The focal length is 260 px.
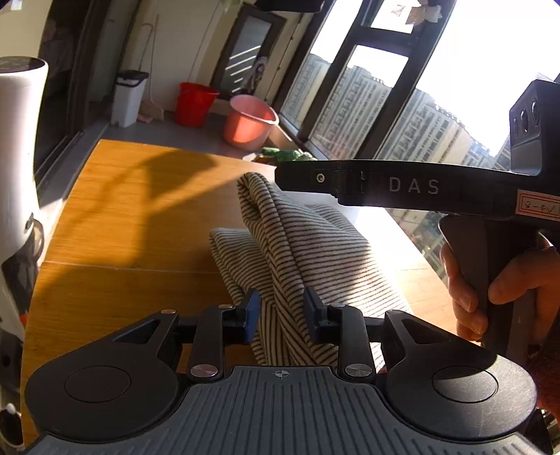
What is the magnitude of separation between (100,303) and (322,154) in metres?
1.779

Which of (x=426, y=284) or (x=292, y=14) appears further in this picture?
(x=292, y=14)

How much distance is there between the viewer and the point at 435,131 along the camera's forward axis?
1.048m

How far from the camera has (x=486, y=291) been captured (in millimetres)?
121

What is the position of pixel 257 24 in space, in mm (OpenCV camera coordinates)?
(-216, -1834, 1777)

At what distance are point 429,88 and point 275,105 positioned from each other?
1.593 meters

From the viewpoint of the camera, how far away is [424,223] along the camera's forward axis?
3.672 ft

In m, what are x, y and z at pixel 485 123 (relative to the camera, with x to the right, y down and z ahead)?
(0.913, -0.481, 0.822)

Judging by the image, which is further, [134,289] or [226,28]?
[226,28]

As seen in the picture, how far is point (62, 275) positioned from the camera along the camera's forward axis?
153 mm

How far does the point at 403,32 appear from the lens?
1.059 m

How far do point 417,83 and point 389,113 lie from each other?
0.806 ft

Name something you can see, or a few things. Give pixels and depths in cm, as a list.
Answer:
- wooden table [115, 224]: 22.2 cm

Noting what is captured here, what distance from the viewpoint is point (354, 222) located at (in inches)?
17.48

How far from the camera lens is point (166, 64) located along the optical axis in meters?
1.683

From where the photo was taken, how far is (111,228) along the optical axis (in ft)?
0.707

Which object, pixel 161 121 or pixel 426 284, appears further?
pixel 161 121

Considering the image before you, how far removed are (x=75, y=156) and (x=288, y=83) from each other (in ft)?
6.338
